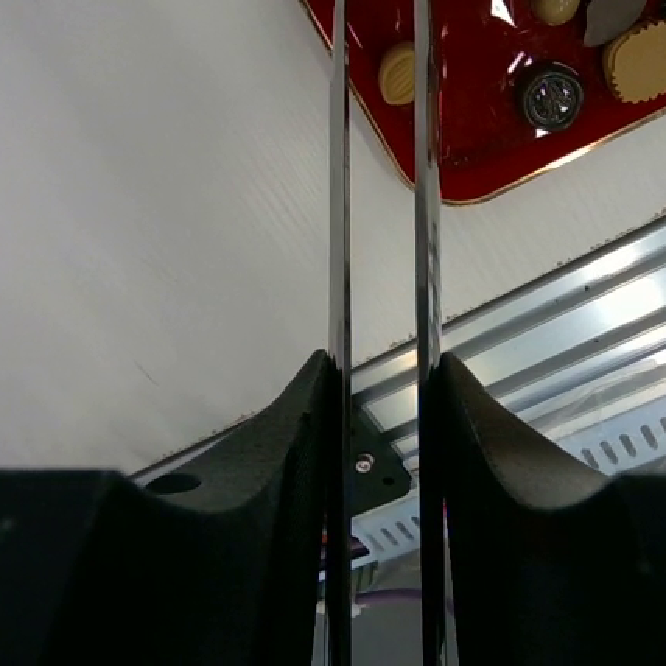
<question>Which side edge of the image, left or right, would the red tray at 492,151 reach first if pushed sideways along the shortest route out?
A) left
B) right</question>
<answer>B</answer>
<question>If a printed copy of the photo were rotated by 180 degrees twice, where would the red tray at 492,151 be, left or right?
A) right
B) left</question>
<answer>A</answer>
